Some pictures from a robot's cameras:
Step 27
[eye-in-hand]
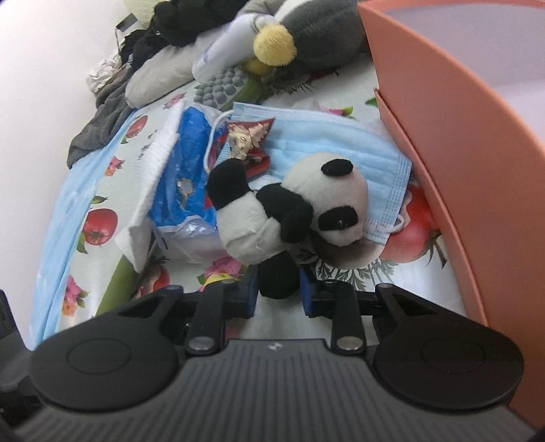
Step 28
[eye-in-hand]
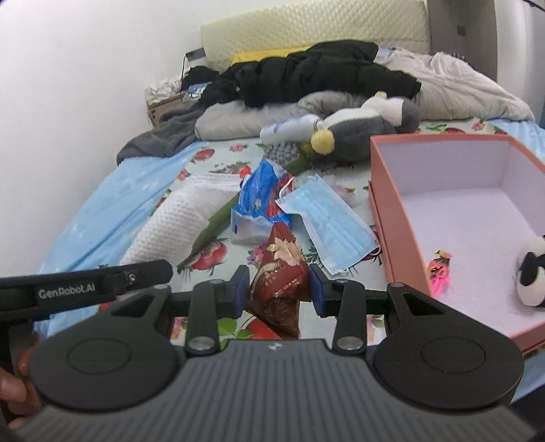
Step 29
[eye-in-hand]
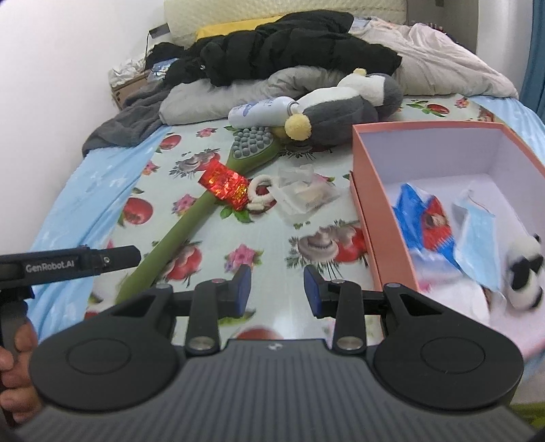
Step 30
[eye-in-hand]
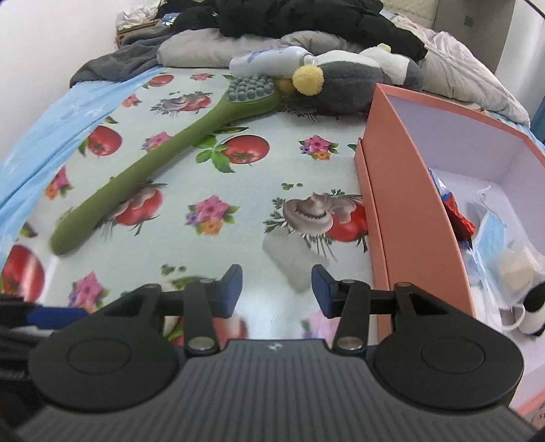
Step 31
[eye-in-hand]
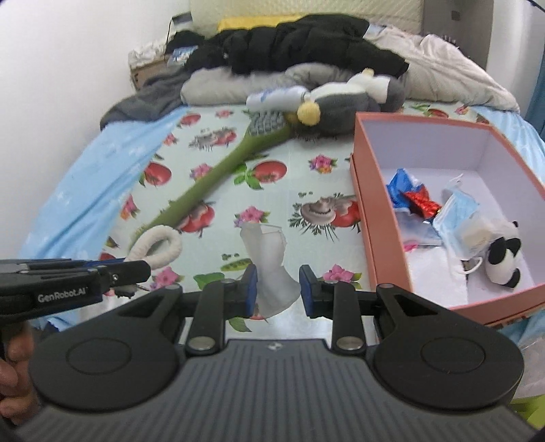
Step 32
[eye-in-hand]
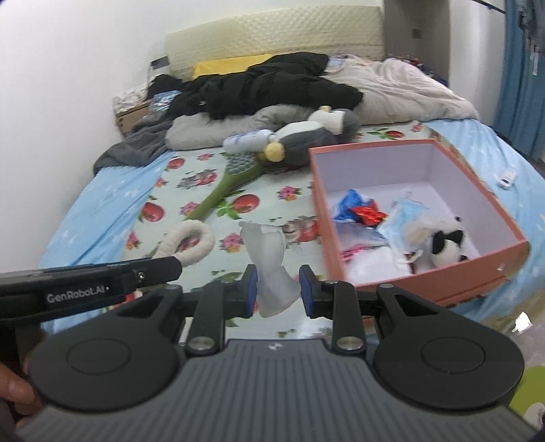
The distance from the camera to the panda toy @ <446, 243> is 34.2 cm.
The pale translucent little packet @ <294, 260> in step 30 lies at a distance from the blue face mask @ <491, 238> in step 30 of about 24.9 cm.
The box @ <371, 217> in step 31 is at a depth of 32.4 cm.
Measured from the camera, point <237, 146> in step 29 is 48.2 cm away.
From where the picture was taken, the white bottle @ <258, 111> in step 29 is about 48.8 cm away.
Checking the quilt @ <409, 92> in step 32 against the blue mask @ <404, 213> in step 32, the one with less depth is the blue mask.
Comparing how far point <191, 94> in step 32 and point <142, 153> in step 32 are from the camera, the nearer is point <142, 153> in step 32.
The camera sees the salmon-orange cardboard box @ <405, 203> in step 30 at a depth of 18.7 cm.
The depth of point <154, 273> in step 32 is 13.7 cm.
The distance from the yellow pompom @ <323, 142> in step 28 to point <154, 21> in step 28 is 224.7 cm.
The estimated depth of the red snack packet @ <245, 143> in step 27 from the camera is 21.1 cm.
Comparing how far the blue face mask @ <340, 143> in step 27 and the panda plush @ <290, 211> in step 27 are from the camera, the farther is the blue face mask.
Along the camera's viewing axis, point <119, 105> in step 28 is 142.0 cm out.
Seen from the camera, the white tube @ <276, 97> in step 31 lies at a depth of 54.4 cm.
